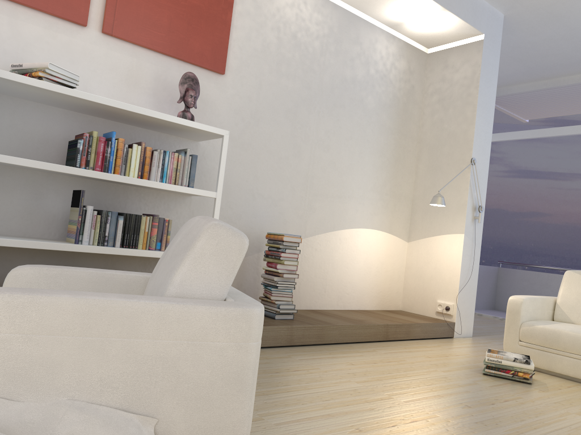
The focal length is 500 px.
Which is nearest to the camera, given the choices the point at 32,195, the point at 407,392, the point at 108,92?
the point at 407,392

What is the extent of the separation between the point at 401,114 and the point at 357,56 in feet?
2.91

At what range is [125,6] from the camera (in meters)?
3.62

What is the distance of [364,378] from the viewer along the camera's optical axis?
3167 millimetres

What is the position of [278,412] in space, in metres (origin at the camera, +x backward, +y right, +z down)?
(-2.36, -0.05, 0.91)

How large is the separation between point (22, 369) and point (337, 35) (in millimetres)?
4408

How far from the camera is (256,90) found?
4402mm

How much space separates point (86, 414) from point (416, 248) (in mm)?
4756

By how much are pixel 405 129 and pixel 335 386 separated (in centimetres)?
359

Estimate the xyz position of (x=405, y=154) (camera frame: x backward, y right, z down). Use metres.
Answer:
(-5.73, 1.31, -0.71)

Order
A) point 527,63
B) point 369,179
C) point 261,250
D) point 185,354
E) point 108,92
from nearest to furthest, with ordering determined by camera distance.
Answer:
point 185,354 → point 108,92 → point 261,250 → point 369,179 → point 527,63

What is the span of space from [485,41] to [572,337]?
3.21 meters

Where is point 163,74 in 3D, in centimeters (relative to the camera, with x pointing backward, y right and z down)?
(-386, -97, -110)

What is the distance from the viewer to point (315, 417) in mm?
2346

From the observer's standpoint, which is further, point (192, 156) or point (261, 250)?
point (261, 250)

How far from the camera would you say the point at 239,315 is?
158 cm

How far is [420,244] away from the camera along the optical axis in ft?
18.6

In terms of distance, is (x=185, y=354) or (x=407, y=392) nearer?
(x=185, y=354)

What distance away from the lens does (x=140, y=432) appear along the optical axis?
56.6 inches

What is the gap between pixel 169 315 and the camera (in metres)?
1.50

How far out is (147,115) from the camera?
3320 mm

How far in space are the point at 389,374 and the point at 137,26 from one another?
119 inches
